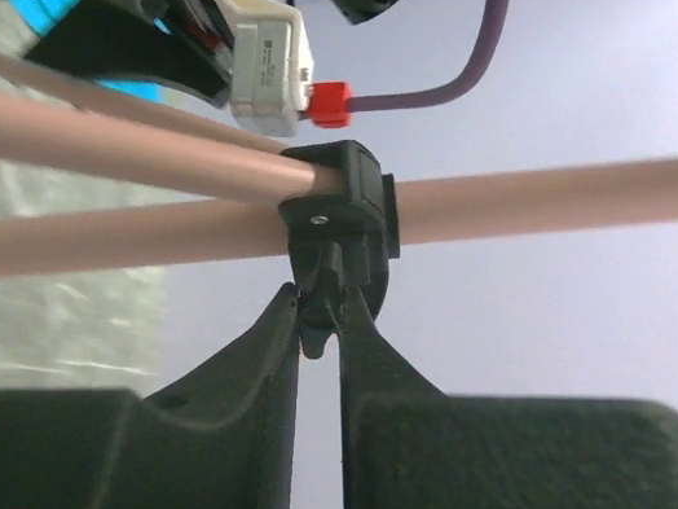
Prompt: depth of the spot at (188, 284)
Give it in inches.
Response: The spot at (188, 284) sits about 27.0 inches away.

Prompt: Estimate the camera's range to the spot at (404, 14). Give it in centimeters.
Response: Looks like 83.3 centimeters.

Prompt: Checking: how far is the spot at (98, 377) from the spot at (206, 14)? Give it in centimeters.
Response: Around 37.6 centimeters.

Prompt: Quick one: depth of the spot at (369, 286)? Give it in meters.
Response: 0.156 meters or so.

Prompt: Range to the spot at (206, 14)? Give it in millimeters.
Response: It's about 243 millimeters away.

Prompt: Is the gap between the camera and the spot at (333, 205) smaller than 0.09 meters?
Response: no

